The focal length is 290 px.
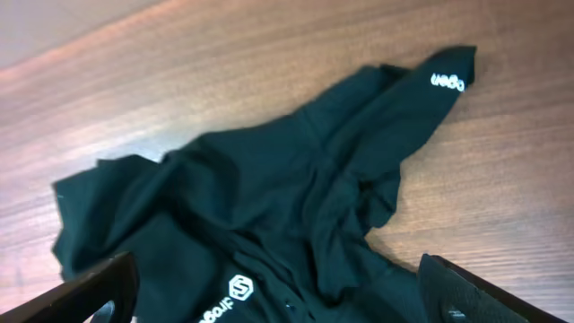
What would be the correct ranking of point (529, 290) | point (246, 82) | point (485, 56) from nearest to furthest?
point (529, 290) → point (485, 56) → point (246, 82)

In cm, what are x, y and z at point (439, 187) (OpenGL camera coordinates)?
(13.8, -2.4, -25.9)

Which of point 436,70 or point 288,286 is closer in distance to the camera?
point 436,70

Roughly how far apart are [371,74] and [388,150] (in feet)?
0.242

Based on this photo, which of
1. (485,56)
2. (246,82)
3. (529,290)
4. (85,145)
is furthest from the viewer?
(85,145)

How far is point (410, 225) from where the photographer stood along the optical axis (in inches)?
10.30

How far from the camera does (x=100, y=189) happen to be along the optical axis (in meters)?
0.279

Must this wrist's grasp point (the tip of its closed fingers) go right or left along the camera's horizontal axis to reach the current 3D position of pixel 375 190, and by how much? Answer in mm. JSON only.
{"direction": "right", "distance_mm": 81}

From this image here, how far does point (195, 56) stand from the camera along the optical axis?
0.352 meters

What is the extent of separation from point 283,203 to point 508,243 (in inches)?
7.72

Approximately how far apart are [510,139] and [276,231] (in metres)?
0.226

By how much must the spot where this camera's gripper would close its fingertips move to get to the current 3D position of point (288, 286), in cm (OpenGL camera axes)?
(0.4, -8.3, -17.6)

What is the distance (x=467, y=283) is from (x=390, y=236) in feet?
0.668

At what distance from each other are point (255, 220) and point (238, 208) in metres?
0.021

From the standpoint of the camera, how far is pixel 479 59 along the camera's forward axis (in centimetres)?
26.3

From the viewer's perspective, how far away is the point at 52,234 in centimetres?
38.2

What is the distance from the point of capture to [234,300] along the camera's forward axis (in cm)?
27.9

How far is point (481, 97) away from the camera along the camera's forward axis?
259 millimetres

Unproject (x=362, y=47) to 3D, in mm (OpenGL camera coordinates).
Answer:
(80, 115, -295)

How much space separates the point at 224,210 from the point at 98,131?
22.5 centimetres

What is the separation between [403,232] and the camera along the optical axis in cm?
26.2

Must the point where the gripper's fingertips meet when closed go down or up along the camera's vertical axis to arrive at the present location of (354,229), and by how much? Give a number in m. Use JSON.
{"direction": "down", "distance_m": 0.026}

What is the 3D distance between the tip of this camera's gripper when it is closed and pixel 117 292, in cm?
4.9

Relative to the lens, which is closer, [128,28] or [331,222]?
[331,222]

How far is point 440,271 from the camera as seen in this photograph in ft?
0.271

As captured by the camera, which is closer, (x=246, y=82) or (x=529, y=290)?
(x=529, y=290)

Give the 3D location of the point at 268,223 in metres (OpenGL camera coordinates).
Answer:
(-0.016, -0.064, -0.294)
